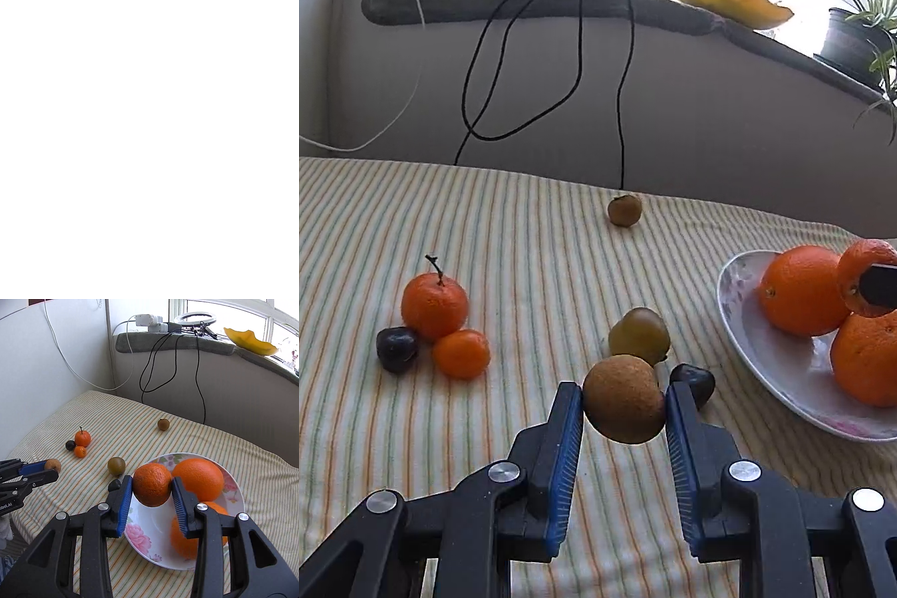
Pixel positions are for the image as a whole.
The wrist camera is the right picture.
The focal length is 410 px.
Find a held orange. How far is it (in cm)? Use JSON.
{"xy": [861, 262], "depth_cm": 16.2}
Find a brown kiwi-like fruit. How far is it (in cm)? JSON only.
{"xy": [623, 398], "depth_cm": 10.9}
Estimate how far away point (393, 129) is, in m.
0.410
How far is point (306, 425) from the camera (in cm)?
13.7
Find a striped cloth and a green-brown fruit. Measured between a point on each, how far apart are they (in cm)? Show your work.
Striped cloth: pixel (300, 380), depth ~ 15.1 cm
Green-brown fruit: pixel (640, 335), depth ~ 21.3 cm
Gap across the image ~ 16.9 cm
Depth gap = 21.3 - 15.1 = 6.2 cm
Distance = sqrt(gap across the image**2 + depth gap**2) = sqrt(16.9**2 + 6.2**2) = 18.0 cm
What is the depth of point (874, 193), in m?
0.628
